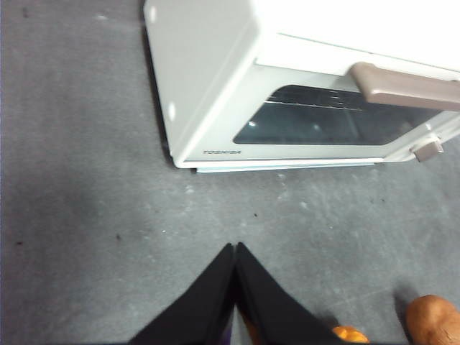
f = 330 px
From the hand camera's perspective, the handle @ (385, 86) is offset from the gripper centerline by 1.9 in up.
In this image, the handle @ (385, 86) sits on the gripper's right.
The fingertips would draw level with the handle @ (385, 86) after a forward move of 4.7 in.
